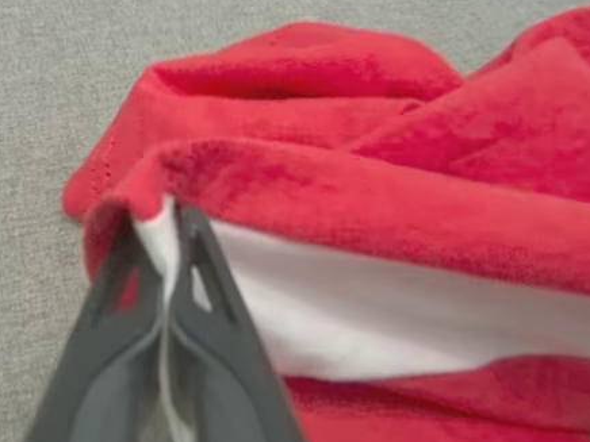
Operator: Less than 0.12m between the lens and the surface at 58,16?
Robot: no
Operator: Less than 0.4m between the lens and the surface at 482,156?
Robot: yes
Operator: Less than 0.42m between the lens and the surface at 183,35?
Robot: yes
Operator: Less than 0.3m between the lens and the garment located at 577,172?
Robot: yes
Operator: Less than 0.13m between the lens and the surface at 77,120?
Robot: no
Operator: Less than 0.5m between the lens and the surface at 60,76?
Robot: yes
